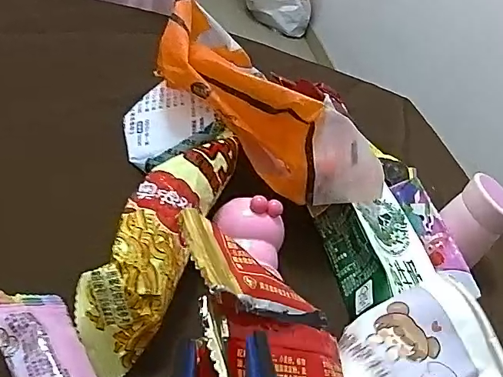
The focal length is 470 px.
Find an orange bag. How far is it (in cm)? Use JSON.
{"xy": [300, 143], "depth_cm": 23.3}
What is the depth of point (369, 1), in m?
1.405
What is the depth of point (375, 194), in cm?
27.7
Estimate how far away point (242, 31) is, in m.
1.643
